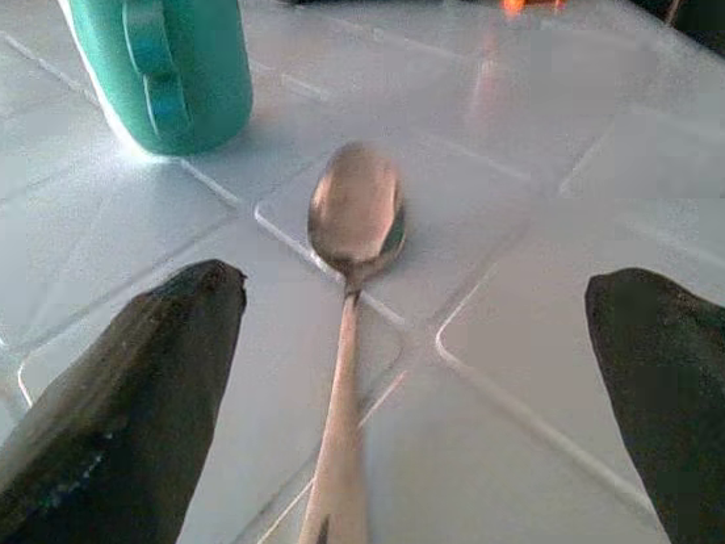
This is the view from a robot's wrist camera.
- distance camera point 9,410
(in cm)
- Somewhere near 16.1cm.
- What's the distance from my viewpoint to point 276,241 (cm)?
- I'd estimate 21.9cm.
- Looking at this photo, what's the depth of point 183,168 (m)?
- It's 0.269m away.
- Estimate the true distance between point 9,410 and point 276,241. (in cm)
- Roughly 10.7cm in a straight line.
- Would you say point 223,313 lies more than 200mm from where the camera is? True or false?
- False.
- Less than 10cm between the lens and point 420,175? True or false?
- False.
